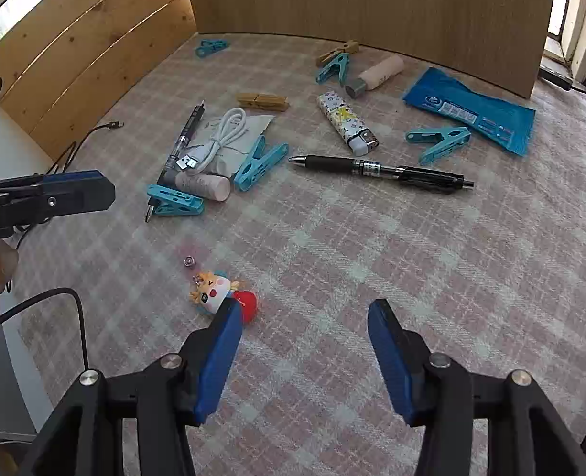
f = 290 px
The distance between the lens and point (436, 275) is 17.2 cm.
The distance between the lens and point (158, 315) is 21.3 cm.
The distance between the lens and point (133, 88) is 41.4 cm.
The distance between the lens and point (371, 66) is 24.6 cm.
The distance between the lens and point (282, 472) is 14.3 cm.
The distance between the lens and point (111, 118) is 38.8 cm.
